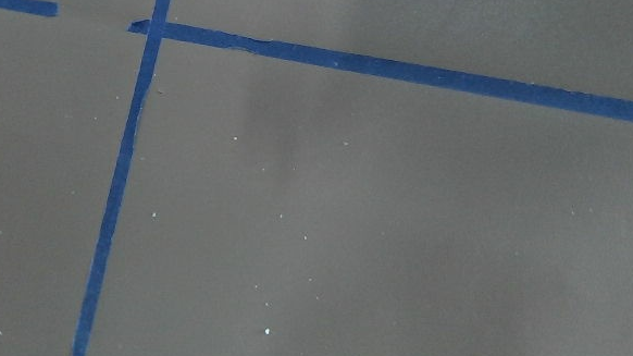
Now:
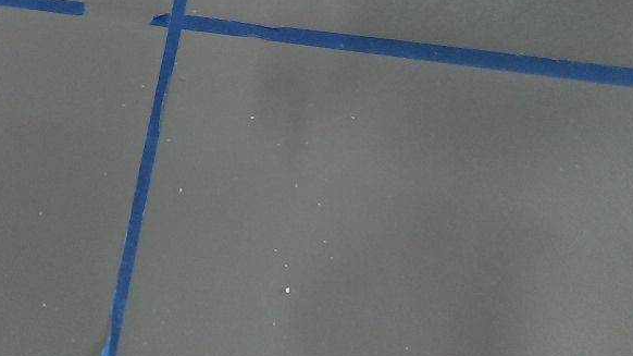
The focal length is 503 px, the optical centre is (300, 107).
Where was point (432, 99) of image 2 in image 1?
[433, 127]
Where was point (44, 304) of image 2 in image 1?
out of view
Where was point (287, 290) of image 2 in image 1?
[267, 331]
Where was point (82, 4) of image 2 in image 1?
[54, 5]
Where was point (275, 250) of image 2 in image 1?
[255, 286]
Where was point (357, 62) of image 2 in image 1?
[352, 83]
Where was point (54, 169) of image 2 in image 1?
[17, 185]
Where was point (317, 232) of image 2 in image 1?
[301, 268]
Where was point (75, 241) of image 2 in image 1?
[36, 265]
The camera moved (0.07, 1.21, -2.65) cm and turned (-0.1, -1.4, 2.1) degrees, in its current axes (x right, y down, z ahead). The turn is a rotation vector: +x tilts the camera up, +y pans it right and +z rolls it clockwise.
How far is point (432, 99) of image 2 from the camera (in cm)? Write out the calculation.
In image 1: (433, 127)
Lens distortion: small
With the camera's turn undone = (433, 127) rotated by (0.1, 1.4, -2.1) degrees = (447, 121)
Shift in y = 121 − 99 = 22 px
Pixels from centre = 121 − 107 = 14 px
Depth = (focal length × move down − pixels from centre × move ahead) ÷ shift = (503 × 1.21 − 14 × (-2.65)) ÷ 22 = (608.63 − (-37.1)) ÷ 22 = 645.73 ÷ 22 = 29.4 cm
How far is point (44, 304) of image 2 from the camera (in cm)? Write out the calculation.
In image 1: out of view, so can't triangulate
Estimated depth ≈ 34.0 cm
